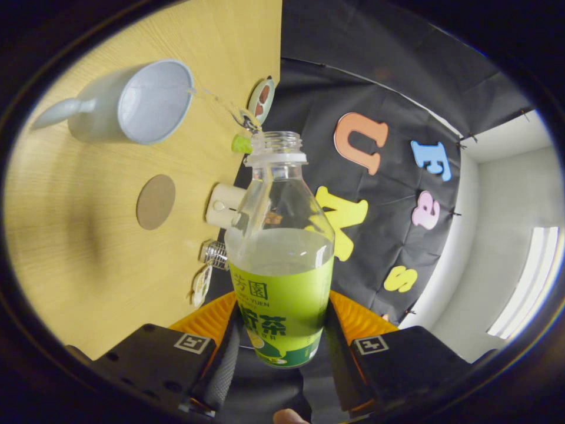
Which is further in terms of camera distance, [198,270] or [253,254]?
[198,270]

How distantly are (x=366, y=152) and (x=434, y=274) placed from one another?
1093 millimetres

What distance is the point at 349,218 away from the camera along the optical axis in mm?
870

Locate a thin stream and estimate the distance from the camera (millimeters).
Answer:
[217,103], 409 millimeters

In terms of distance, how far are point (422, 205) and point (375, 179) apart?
0.371 meters

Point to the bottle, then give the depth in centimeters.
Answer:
(281, 259), 8.9 centimeters

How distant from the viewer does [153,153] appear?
27.1 cm

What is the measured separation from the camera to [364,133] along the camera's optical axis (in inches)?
31.33

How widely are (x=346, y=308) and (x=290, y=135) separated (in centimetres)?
12.8

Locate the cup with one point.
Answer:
(140,103)

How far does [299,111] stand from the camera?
757 mm

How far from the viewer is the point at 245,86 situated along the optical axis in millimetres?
496

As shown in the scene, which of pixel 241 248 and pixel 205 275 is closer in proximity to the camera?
pixel 241 248

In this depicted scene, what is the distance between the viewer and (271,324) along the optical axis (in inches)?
3.72

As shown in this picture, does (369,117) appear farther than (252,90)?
Yes

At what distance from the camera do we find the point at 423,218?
87.6 cm

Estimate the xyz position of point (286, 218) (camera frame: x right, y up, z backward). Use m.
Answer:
(0.002, -0.004, -0.095)

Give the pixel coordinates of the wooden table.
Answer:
(81, 282)

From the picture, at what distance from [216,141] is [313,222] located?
0.541 metres

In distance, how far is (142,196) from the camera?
0.919 feet

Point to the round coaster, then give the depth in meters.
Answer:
(155, 201), 0.331 meters

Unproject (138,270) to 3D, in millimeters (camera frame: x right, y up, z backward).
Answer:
(-311, -140, -299)
